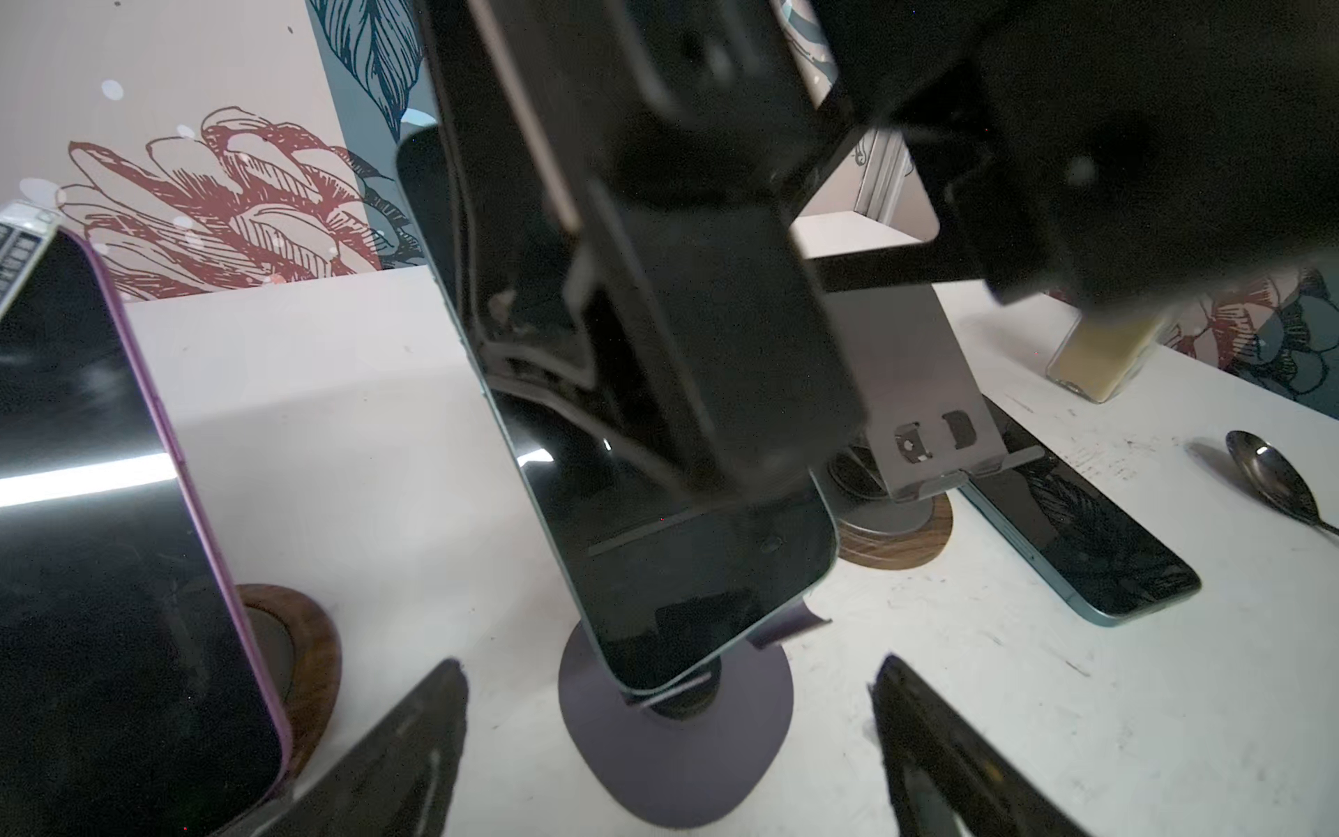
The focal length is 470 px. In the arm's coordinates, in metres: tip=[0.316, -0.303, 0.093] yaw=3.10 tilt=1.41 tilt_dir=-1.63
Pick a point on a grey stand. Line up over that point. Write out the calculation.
Grey stand: at (671, 768)
Where the gripper would land: (643, 819)
Error right in the picture ~ 0.008 m
Error up in the picture ~ 0.012 m
Picture right, in the arm's axes = (cos(yaw), sin(yaw)) = (cos(3.10), sin(3.10)) = (-0.999, 0.042)
Picture up, in the arm's axes = (-sin(yaw), cos(yaw)) = (-0.042, -0.999)
Move = error right * picture right + error up * picture up = 0.008 * (-0.999, 0.042) + 0.012 * (-0.042, -0.999) = (-0.008, -0.012) m
Target = tip + move = (0.316, -0.303) + (-0.008, -0.012) = (0.308, -0.315) m
Length of the move = sqrt((-0.008)**2 + (-0.012)**2) = 0.014 m
Lined up already (within 0.02 m)? 0.014 < 0.02, so yes
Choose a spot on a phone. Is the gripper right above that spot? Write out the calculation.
Phone: at (1109, 568)
Where the gripper would land: (643, 819)
Error right in the picture ~ 0.217 m
Error up in the picture ~ 0.091 m
Picture right, in the arm's axes = (cos(yaw), sin(yaw)) = (cos(3.10), sin(3.10)) = (-0.999, 0.042)
Picture up, in the arm's axes = (-sin(yaw), cos(yaw)) = (-0.042, -0.999)
Move = error right * picture right + error up * picture up = 0.217 * (-0.999, 0.042) + 0.091 * (-0.042, -0.999) = (-0.221, -0.082) m
Target = tip + move = (0.316, -0.303) + (-0.221, -0.082) = (0.095, -0.385) m
Length of the move = sqrt((-0.221)**2 + (-0.082)**2) = 0.236 m
Lined up (within 0.02 m)? 0.236 >= 0.02, so no
